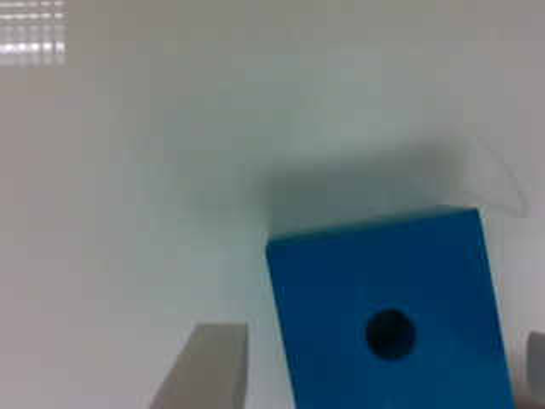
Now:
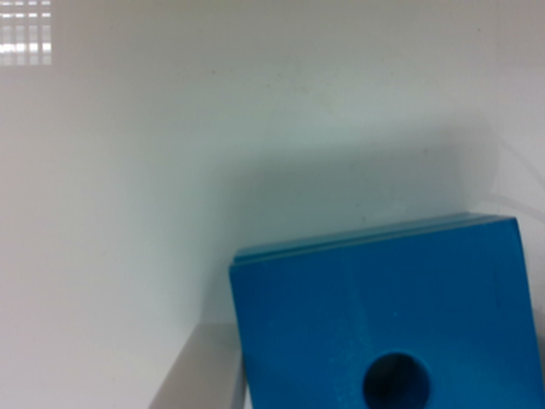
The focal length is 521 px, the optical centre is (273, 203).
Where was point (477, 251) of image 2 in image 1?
[448, 233]
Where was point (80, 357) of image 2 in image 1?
[150, 318]
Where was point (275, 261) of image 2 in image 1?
[299, 243]
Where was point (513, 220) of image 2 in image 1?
[475, 210]
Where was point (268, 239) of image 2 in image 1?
[292, 227]
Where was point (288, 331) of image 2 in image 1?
[310, 294]
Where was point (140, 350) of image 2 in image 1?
[195, 313]
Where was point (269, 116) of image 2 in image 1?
[292, 133]
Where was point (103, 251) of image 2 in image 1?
[166, 238]
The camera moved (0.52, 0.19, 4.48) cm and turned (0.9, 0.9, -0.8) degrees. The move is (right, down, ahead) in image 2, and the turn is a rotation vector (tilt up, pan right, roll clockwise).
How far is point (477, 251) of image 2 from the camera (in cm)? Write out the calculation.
Same point in image 1: (448, 233)
Lens distortion: small
Corrected for the turn = (448, 233) rotated by (-0.9, -0.9, 0.8) degrees = (439, 243)
Disparity in x = 439 - 477 = -38 px
Pixels from centre = 439 - 273 = 166 px
Depth = (focal length * move right - pixels from centre * move ahead) / disparity = (521 * 0.52 - 166 * 4.48) / (-38) = (270.92 - 743.68) / (-38) = -472.76 / (-38) = 12.4 cm
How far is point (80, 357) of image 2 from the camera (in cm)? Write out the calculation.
Same point in image 1: (150, 318)
Lens distortion: small
Corrected for the turn = (150, 318) rotated by (-0.9, -0.9, 0.8) degrees = (139, 325)
Disparity in x = 139 - 80 = 59 px
Pixels from centre = 139 - 273 = -134 px
Depth = (focal length * move right - pixels from centre * move ahead) / disparity = (521 * 0.52 - (-134) * 4.48) / 59 = (270.92 - (-600.32)) / 59 = 871.24 / 59 = 14.8 cm
